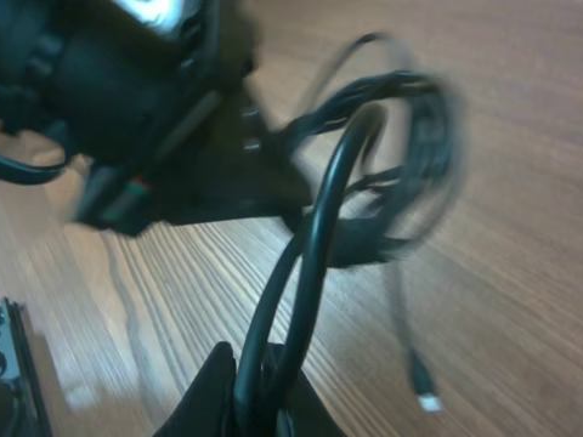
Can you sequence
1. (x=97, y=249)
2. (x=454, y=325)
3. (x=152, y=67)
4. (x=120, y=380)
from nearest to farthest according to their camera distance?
(x=152, y=67)
(x=454, y=325)
(x=120, y=380)
(x=97, y=249)

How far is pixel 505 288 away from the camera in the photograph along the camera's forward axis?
30.2cm

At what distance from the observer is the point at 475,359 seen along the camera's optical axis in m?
0.279

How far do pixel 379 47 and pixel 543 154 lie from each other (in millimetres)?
251

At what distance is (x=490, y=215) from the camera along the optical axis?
1.111 feet

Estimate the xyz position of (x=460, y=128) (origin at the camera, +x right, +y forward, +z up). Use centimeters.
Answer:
(16.4, 40.1, 8.9)

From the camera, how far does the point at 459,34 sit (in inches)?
19.24

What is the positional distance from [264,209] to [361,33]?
45.9cm

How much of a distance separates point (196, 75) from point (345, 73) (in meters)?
0.426

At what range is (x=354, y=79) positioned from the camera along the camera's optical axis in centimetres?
49.5

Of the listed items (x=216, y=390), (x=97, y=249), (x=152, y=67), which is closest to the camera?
(x=216, y=390)

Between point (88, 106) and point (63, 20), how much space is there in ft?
0.080

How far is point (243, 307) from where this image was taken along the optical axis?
1.144 feet

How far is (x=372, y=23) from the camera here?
556mm

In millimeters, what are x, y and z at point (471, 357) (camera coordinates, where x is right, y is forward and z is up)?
(122, 280, -95)

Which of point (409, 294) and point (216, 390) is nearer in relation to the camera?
point (216, 390)

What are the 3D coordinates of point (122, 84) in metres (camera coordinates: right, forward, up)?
(-0.053, 0.117, 0.042)

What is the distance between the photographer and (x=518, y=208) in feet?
1.102

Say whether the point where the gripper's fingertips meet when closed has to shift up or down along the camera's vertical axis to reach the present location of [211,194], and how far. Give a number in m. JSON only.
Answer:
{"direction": "up", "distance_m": 0.044}

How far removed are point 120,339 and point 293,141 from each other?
28.3 centimetres

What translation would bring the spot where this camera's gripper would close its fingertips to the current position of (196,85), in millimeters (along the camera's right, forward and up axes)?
(-20, 22, 75)

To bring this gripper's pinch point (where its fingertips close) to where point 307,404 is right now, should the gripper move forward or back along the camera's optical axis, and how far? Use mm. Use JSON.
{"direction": "back", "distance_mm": 30}

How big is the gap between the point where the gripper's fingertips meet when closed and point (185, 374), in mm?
264

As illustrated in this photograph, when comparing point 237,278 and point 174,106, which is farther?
point 237,278

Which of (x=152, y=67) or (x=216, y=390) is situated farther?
(x=152, y=67)

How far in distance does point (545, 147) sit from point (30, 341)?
533 mm

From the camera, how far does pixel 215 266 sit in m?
0.383
